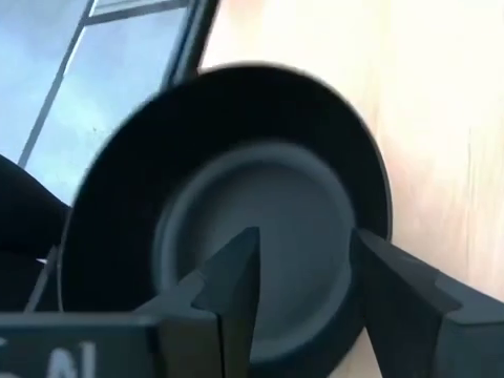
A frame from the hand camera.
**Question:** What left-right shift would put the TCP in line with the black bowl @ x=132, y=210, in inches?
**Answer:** 4 to the left

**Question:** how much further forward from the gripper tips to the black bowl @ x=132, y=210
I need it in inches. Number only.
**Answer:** 3

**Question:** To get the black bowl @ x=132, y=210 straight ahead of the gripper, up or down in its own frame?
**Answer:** down

